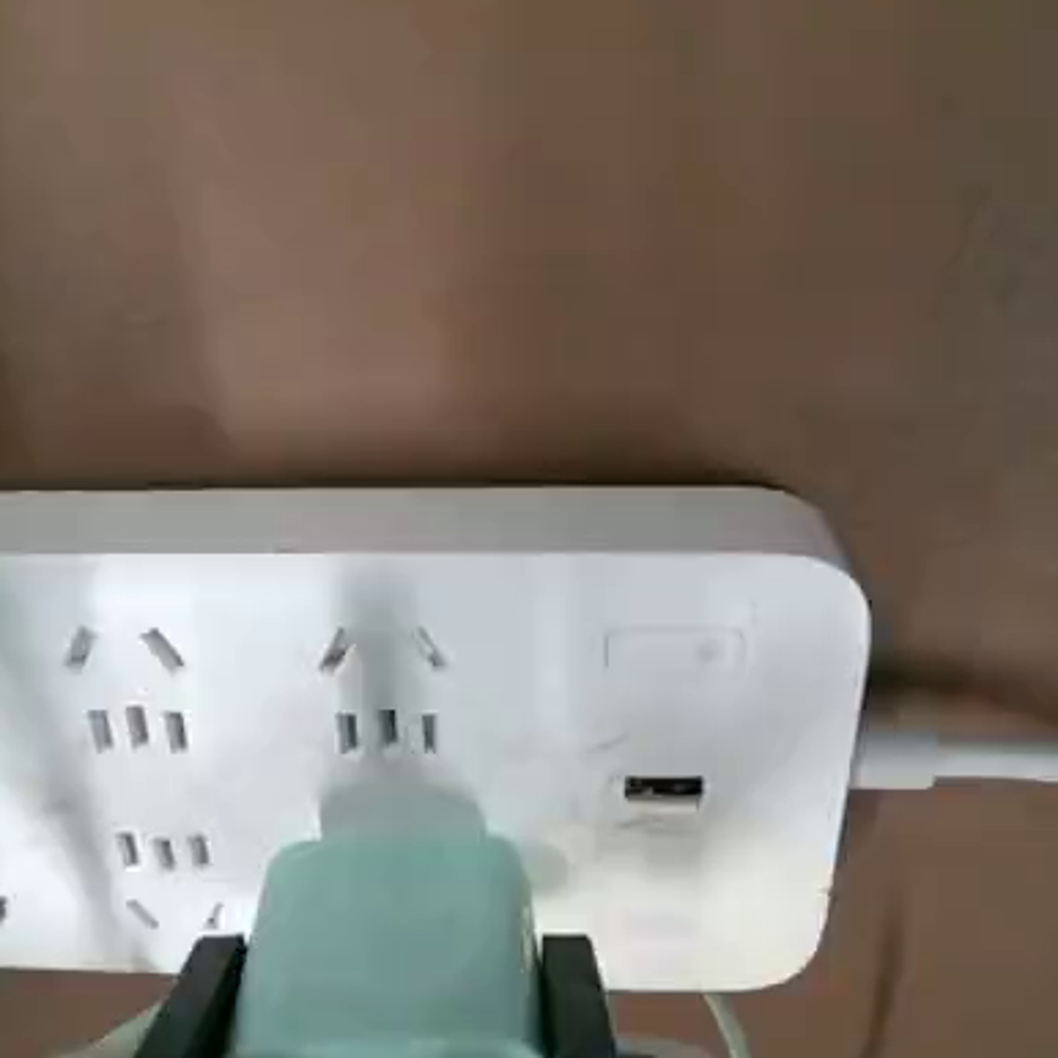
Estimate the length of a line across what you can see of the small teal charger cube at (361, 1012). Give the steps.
Actual span ≈ 3.7 cm
Endpoints: (236, 1017), (538, 1007)
Apparent span = √((538 - 236)² + (1017 - 1007)²) = 302 px
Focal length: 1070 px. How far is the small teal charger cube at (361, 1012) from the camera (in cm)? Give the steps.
Distance = focal length · actual span / apparent span = 1070 · 3.7 / 302 = 13.1 cm
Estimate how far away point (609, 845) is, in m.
0.176
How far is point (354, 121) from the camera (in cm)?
15.4
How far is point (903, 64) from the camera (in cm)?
14.7
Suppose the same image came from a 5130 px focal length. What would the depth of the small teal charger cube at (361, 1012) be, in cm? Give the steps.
Distance = focal length · actual span / apparent span = 5130 · 3.7 / 302 = 62.9 cm
